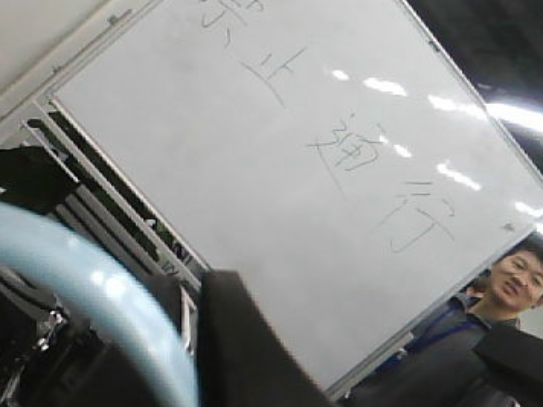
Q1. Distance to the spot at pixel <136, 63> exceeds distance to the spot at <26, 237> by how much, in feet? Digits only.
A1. 6.0

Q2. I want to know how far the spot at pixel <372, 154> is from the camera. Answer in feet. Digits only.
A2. 6.8

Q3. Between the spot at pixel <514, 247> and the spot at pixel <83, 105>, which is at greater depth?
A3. spot at pixel <514, 247>

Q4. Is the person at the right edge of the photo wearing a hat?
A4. No, the person is not wearing a hat.

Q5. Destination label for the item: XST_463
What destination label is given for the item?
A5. The destination label given for the item is XST_463.

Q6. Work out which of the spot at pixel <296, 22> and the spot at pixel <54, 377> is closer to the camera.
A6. spot at pixel <54, 377>

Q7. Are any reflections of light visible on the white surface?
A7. Yes, several bright reflections of overhead lights are visible on its upper right part.

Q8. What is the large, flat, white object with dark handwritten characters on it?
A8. A whiteboard.

